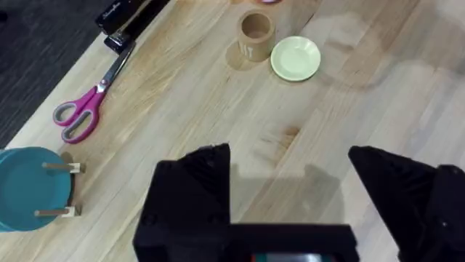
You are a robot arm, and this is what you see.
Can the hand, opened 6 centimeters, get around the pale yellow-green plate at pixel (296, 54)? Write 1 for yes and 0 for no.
0
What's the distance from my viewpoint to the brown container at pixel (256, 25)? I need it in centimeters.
42.4 centimeters, roughly.
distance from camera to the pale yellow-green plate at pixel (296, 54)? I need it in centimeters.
I'd estimate 43.6 centimeters.
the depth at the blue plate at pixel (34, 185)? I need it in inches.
Close to 14.6 inches.
